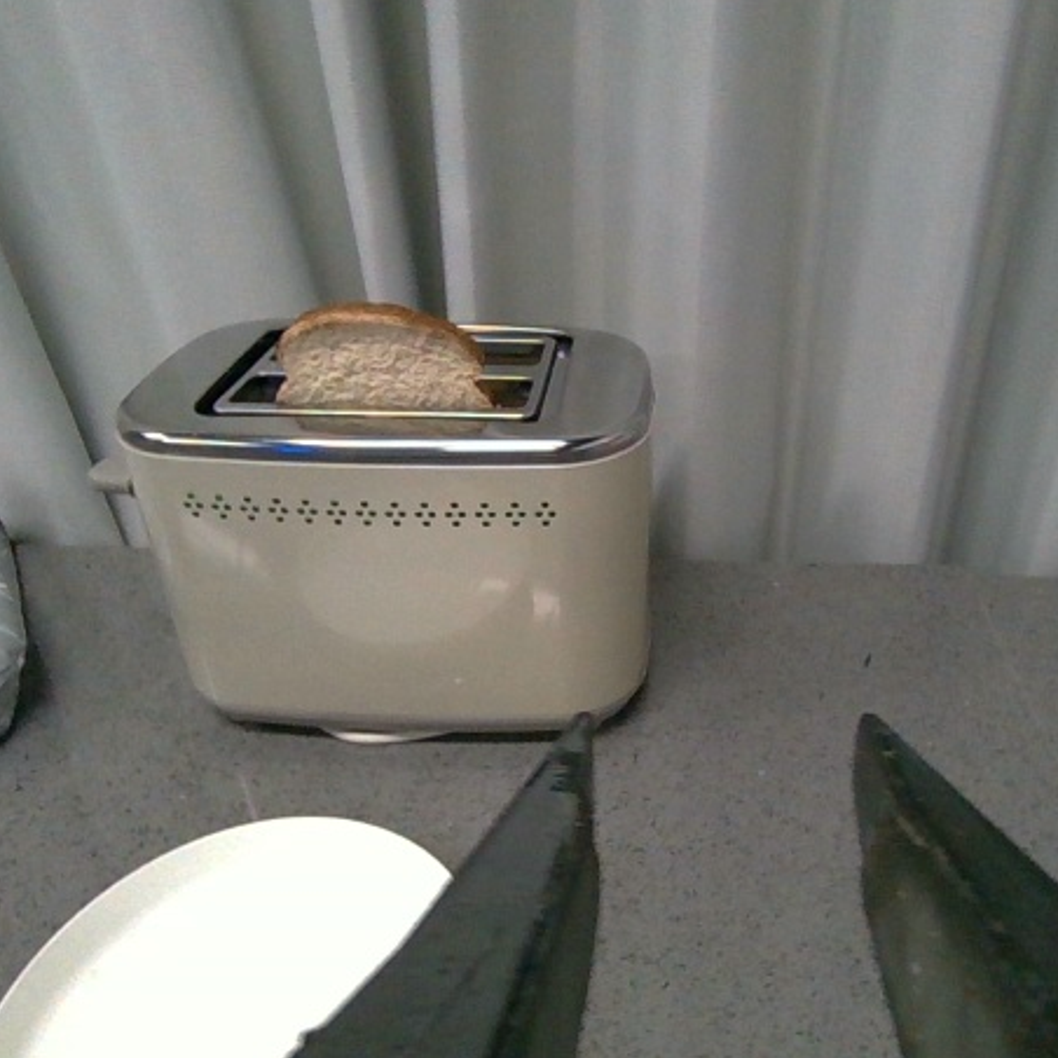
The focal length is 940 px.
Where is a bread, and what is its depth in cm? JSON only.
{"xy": [380, 361], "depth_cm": 41.7}
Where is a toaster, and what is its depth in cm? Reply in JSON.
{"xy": [399, 553], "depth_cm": 42.7}
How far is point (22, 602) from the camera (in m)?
0.608
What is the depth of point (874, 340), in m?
0.597
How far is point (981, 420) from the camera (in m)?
0.639
